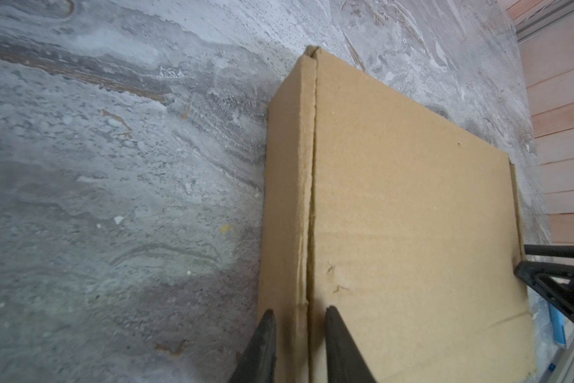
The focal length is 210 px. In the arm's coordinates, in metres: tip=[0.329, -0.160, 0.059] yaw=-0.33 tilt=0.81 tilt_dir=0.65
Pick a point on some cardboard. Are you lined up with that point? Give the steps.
Cardboard: at (392, 238)
Where the gripper would land if it went straight down: (297, 321)
Offset right in the picture ≈ 0.061 m
Offset up in the picture ≈ 0.034 m
Picture right, in the arm's axes = (cos(yaw), sin(yaw)) = (cos(-0.33), sin(-0.33)) = (0.946, -0.324)
Picture up, in the arm's axes = (-sin(yaw), cos(yaw)) = (0.324, 0.946)
Move = offset right × picture right + offset up × picture up = 0.061 × (0.946, -0.324) + 0.034 × (0.324, 0.946) = (0.069, 0.012) m
Target = tip + move = (0.329, -0.160) + (0.069, 0.012) = (0.398, -0.148) m
Distance to move = √(0.069² + 0.012²) = 0.070 m
Lined up (within 0.02 m)? 0.070 ≥ 0.02, so no
